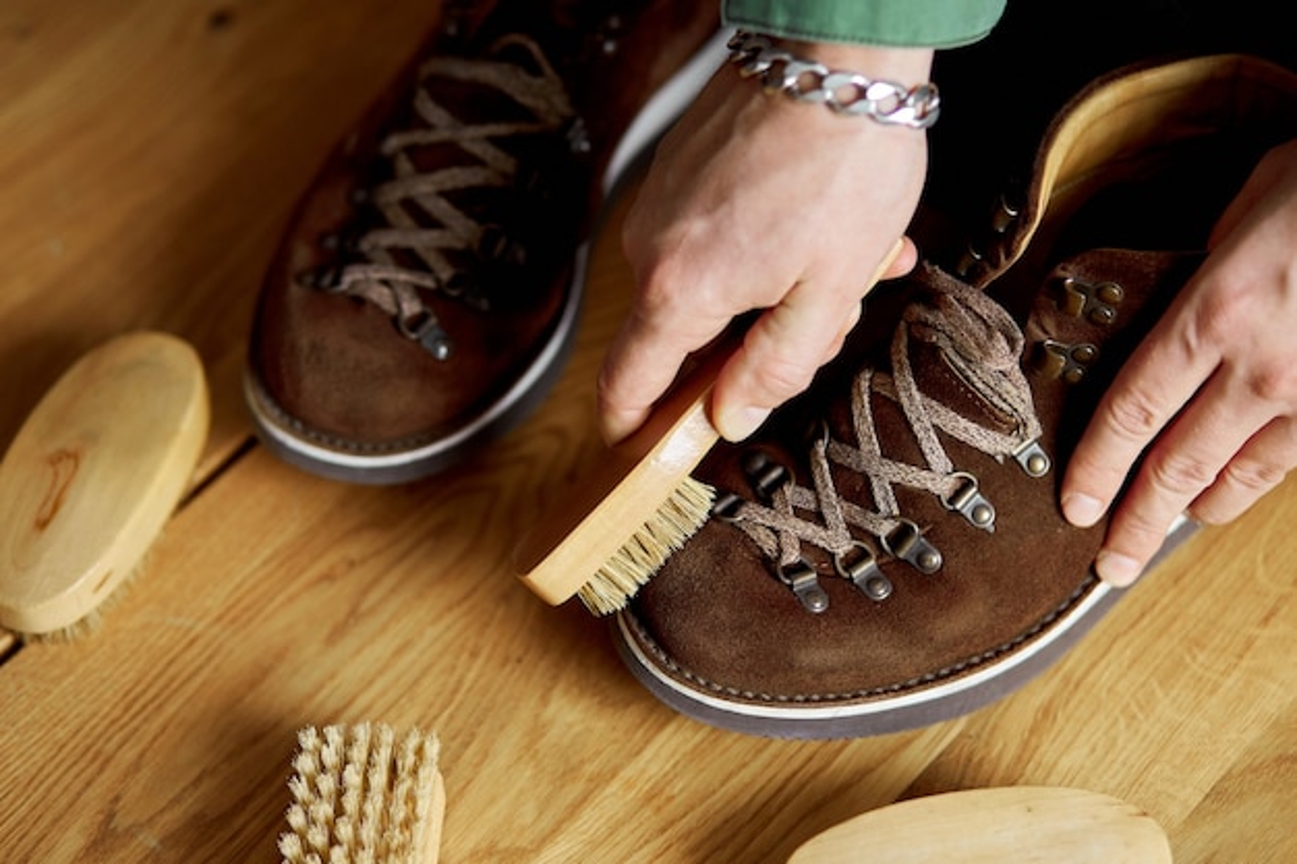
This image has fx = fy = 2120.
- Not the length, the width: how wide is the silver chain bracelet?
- Roughly 11 millimetres.
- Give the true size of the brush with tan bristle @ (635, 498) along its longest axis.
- Roughly 165 millimetres.
